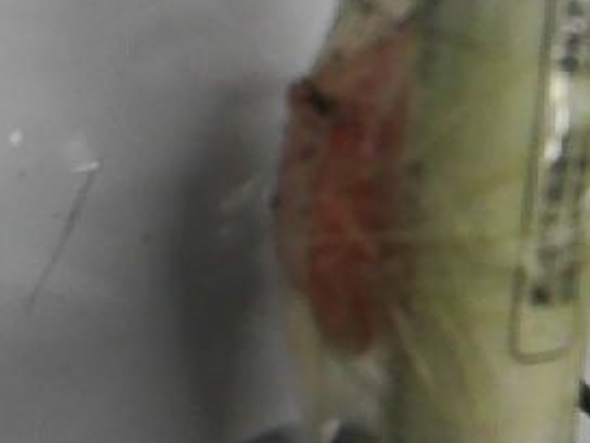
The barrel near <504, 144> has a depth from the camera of 0.074 meters.
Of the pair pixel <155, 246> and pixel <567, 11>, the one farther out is pixel <155, 246>.
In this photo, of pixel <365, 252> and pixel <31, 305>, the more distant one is pixel <31, 305>.
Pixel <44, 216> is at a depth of 0.120 meters.
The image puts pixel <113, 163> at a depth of 0.121 meters.
